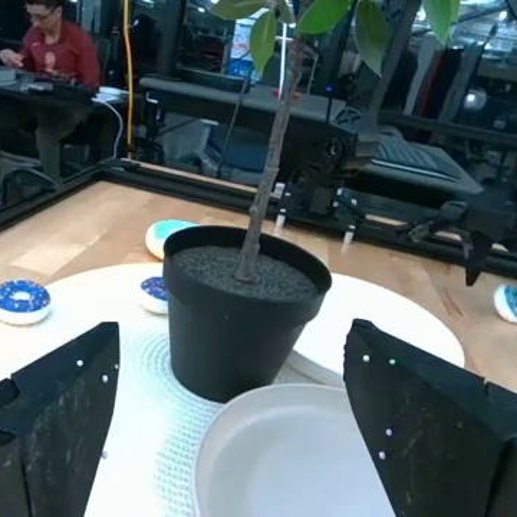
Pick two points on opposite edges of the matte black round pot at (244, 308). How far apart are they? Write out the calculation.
Actual size ≈ 10.0 cm
Edges: (170, 313), (316, 313)
Apparent size = 316 - 170 = 146 px
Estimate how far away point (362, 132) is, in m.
0.652
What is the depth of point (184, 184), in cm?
79.9
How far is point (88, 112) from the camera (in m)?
1.989
